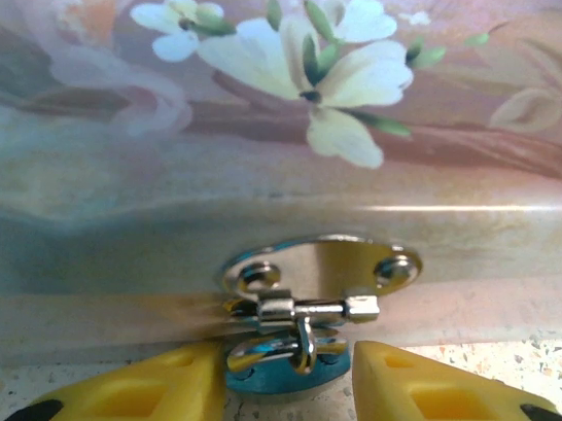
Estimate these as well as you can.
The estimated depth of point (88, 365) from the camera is 10.7 cm.
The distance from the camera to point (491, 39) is 7.3 cm.
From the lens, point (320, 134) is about 6.1 cm away.
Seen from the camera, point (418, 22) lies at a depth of 7.4 cm.
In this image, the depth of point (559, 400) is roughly 11.6 cm.
